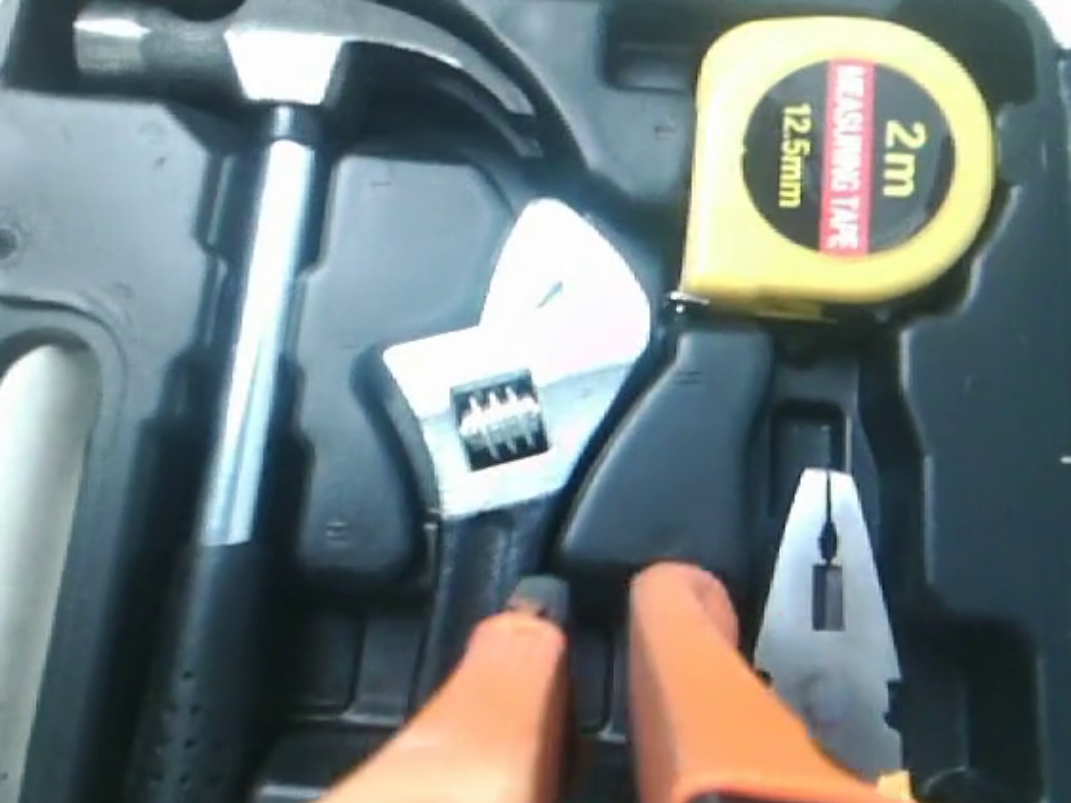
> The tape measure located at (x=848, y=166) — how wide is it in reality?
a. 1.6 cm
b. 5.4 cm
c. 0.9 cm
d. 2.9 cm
b
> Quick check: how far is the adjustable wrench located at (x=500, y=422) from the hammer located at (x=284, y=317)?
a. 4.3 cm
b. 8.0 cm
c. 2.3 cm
a
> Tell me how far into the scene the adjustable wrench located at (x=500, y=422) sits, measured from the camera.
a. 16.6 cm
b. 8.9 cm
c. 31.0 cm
a
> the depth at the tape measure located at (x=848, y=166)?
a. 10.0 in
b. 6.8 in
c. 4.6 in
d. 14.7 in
b
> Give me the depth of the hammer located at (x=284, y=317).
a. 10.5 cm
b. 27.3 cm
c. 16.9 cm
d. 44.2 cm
c
